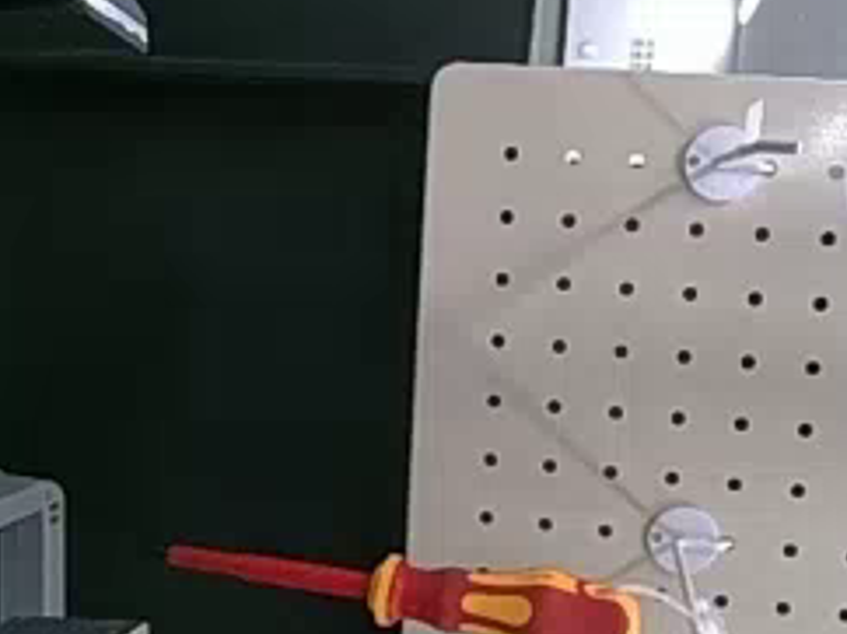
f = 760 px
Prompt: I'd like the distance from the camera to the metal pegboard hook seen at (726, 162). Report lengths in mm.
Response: 338 millimetres

